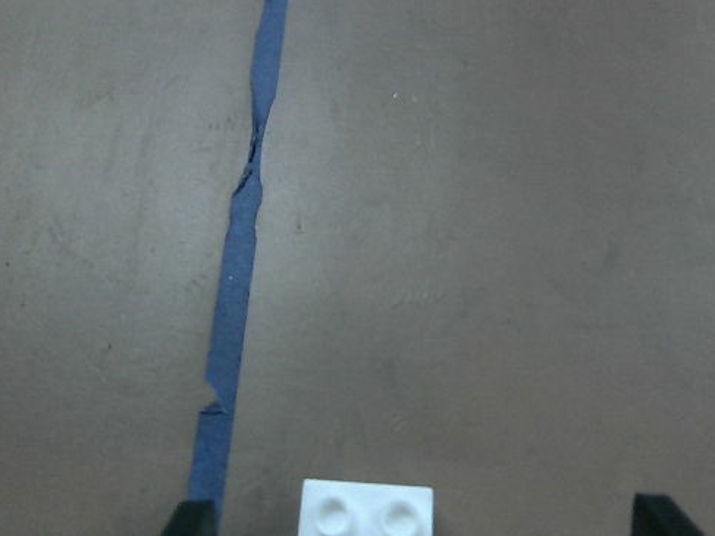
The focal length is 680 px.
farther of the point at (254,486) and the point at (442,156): the point at (442,156)
